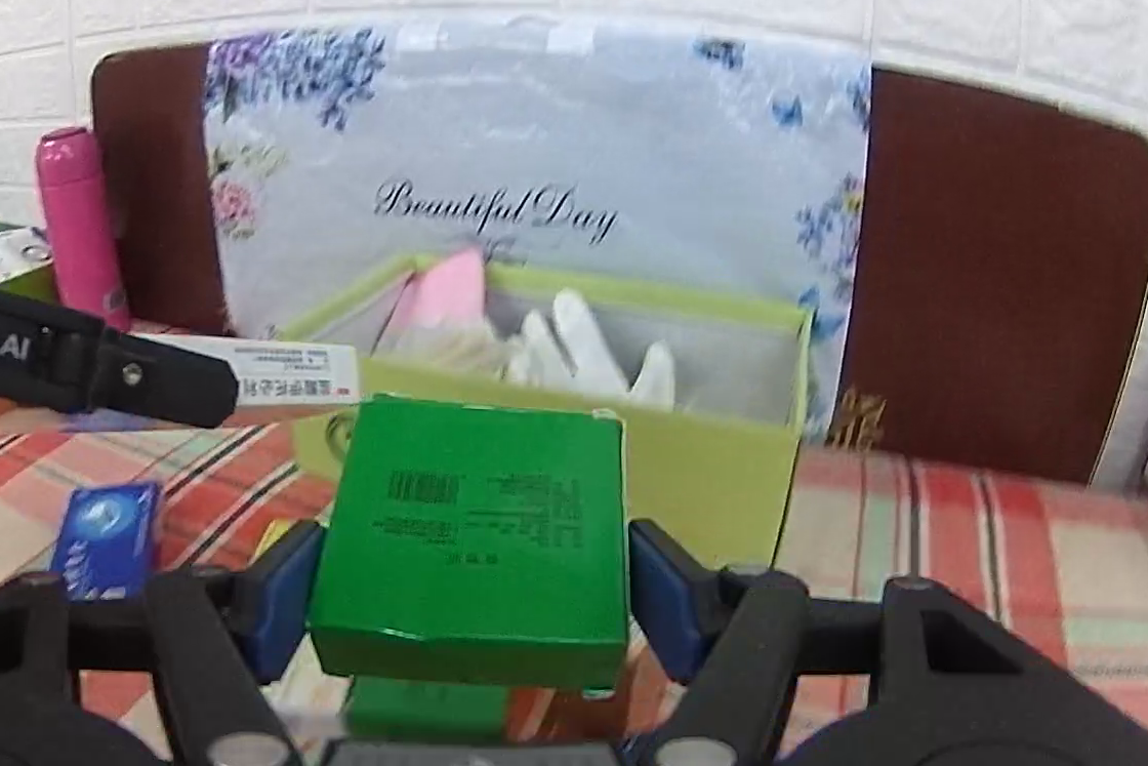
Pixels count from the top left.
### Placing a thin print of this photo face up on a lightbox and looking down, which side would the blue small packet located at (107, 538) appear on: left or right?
left

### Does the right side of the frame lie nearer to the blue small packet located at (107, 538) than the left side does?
no

